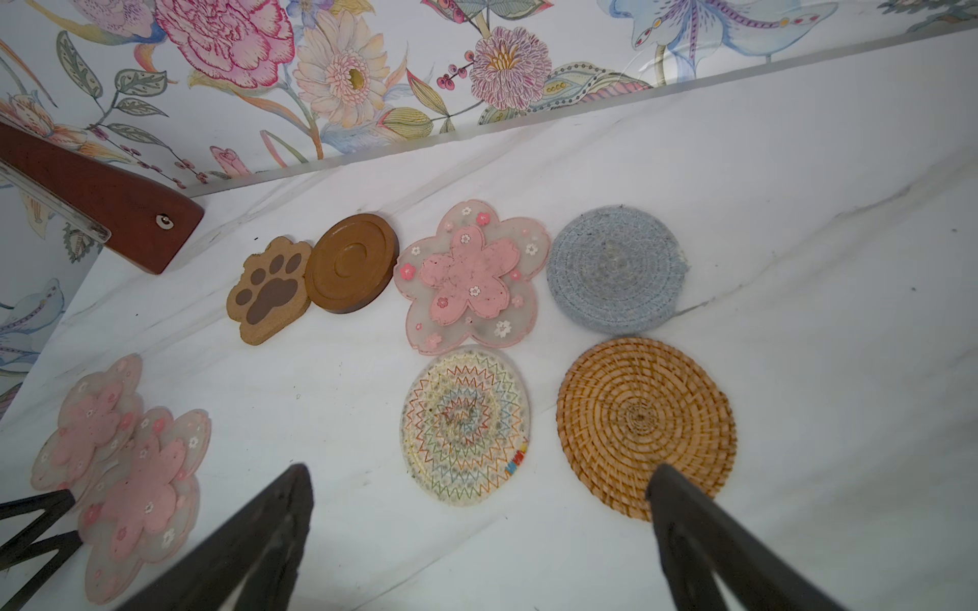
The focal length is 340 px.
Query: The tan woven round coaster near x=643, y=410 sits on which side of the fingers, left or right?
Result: The tan woven round coaster near x=643, y=410? right.
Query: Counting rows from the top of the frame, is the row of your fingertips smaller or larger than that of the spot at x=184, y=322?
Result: The row number is larger for the fingertips.
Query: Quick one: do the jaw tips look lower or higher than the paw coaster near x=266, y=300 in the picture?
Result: The jaw tips are lower in the picture.
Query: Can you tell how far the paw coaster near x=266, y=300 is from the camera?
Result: Approximately 38.4cm.
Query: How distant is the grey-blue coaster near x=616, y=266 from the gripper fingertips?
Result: About 22.3cm.
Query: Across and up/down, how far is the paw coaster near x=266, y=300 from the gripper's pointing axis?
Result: The alignment correction needed for the paw coaster near x=266, y=300 in the gripper's frame is 23.1cm to the left and 9.6cm down.
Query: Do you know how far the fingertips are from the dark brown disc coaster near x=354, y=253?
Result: Something like 31.6cm.
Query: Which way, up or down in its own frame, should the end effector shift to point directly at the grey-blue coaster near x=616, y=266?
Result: In gripper coordinates, pointing straight at the grey-blue coaster near x=616, y=266 requires the gripper to move down.
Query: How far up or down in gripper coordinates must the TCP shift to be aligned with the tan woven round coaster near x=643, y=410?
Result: Move the gripper 8.3cm down.
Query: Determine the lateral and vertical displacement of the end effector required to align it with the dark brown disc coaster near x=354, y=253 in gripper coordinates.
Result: The gripper should go 12.7cm to the left and 4.7cm down.
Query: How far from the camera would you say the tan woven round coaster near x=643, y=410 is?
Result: Close to 22.9cm.
